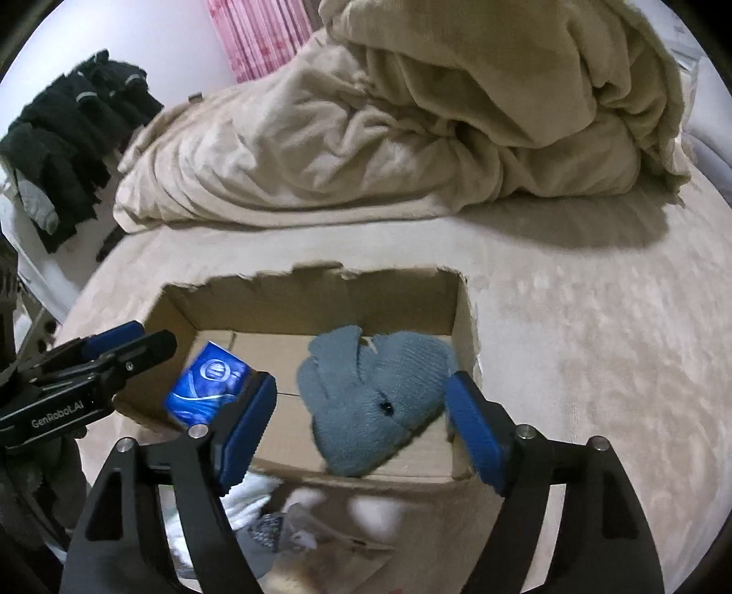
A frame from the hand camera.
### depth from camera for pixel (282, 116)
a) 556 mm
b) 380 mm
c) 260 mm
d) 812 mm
c

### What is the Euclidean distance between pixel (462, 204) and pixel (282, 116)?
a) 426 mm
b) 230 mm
b

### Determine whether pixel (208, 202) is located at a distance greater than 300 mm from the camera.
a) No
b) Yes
b

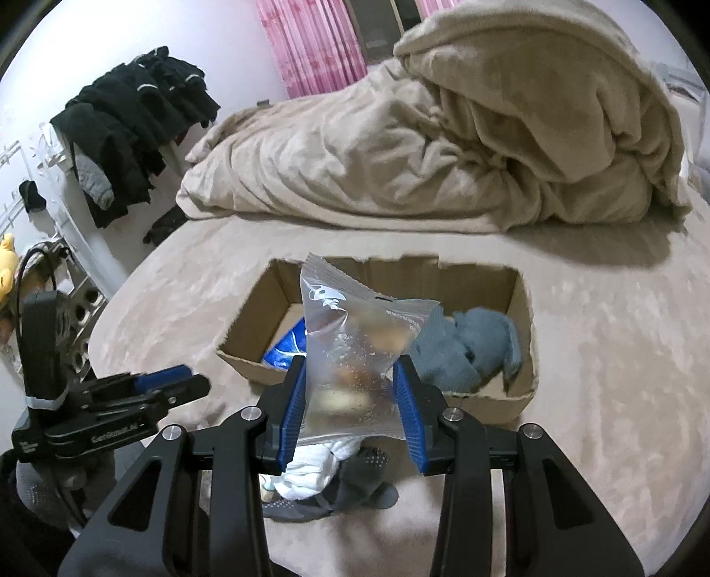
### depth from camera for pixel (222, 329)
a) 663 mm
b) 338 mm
b

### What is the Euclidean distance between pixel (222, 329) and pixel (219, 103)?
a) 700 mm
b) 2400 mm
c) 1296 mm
b

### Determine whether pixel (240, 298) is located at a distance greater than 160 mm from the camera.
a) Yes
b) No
a

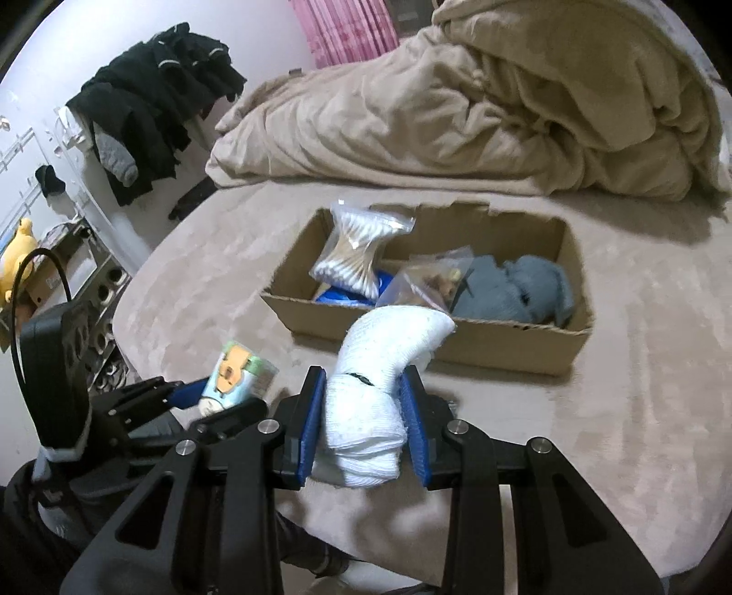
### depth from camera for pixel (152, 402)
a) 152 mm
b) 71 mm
a

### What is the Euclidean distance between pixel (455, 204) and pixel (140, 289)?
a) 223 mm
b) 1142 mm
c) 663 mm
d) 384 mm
c

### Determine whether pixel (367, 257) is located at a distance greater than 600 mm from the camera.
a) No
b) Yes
a

